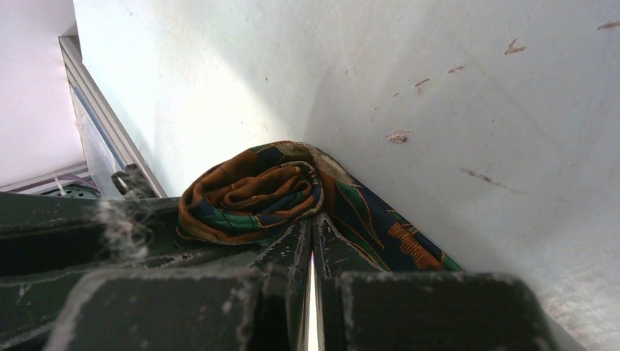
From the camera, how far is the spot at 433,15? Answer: about 3.6 in
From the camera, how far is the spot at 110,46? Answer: about 11.5 in
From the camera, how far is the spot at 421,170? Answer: about 4.4 in
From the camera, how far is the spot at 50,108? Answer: about 18.9 in
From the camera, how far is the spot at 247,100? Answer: about 6.7 in
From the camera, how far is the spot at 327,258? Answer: about 3.3 in
